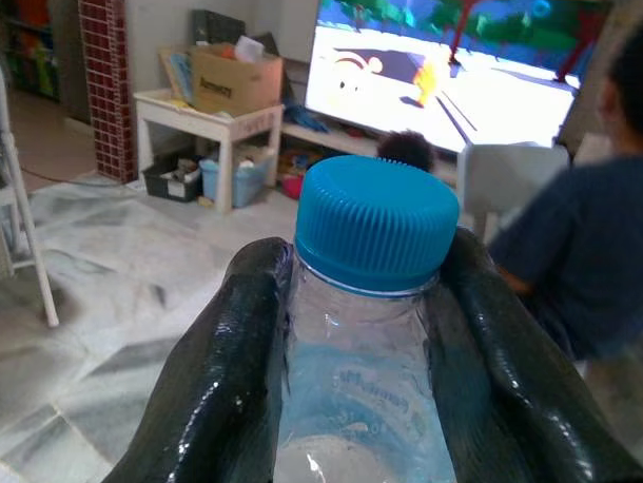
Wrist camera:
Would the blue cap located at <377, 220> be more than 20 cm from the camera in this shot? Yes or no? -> No
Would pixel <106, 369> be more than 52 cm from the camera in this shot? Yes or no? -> Yes
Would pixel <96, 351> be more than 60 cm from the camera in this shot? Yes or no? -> Yes
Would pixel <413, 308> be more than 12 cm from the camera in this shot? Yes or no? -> No
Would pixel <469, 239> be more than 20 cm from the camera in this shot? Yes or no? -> No
